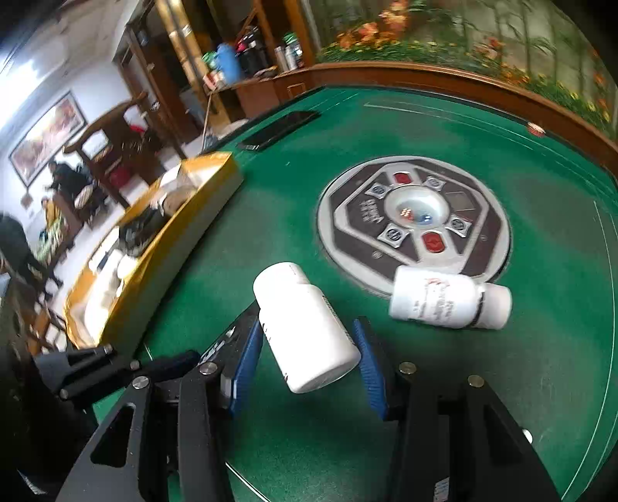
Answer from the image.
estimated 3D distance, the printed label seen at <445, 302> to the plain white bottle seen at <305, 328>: 3.3 inches
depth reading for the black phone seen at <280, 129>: 14.6 inches
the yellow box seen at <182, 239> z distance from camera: 8.7 inches
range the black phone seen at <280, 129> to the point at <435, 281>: 14.4 inches
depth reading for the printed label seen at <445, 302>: 4.7 inches
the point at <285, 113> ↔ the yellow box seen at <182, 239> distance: 15.5 inches
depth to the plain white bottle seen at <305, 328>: 3.8 inches
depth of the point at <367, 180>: 9.6 inches
